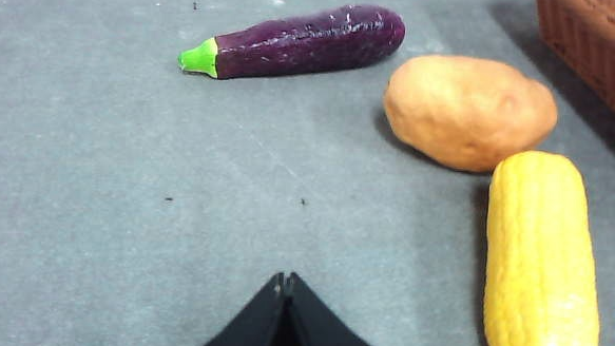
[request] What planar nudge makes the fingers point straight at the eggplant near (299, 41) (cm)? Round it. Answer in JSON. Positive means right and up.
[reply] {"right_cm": 1, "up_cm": 5}
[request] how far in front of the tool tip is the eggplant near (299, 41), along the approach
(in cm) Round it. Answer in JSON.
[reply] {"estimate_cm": 24}
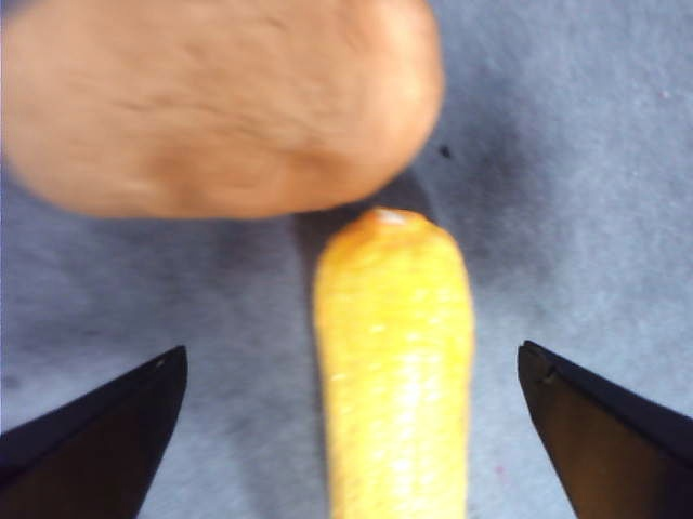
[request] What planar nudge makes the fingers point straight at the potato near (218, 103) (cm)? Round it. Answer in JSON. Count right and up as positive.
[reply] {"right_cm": -3, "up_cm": 7}
